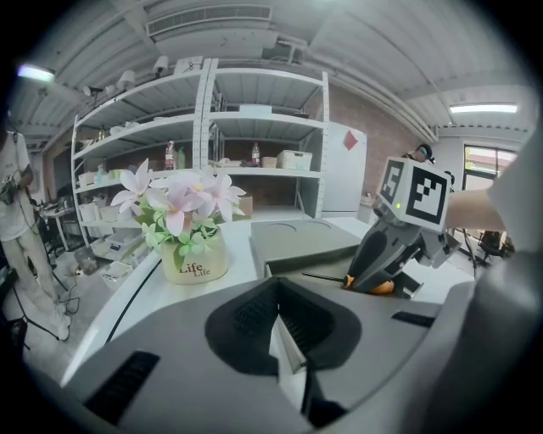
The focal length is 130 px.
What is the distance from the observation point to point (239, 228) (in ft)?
1.406

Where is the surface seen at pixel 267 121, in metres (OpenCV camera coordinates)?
(-0.046, -0.766, 0.889)

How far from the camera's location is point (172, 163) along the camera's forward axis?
32.31 inches

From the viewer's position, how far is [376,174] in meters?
1.849

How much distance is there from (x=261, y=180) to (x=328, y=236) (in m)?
1.391

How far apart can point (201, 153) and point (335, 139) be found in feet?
3.699

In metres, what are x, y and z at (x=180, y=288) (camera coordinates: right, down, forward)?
(-0.155, 0.120, 0.169)

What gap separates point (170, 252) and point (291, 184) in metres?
1.584

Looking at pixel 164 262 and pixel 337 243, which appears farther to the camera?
pixel 337 243

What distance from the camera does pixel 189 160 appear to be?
1.302 m

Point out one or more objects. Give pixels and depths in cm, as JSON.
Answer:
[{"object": "screwdriver", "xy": [327, 277], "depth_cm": 20.2}]

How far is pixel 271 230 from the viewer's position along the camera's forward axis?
30.3cm

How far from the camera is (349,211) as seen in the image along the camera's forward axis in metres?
1.250

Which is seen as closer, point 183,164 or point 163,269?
point 163,269

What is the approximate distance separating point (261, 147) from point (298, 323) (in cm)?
164.2

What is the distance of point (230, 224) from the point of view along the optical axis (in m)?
0.460

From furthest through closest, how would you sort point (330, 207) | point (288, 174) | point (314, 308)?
point (330, 207), point (288, 174), point (314, 308)

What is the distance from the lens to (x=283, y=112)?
133.2 centimetres
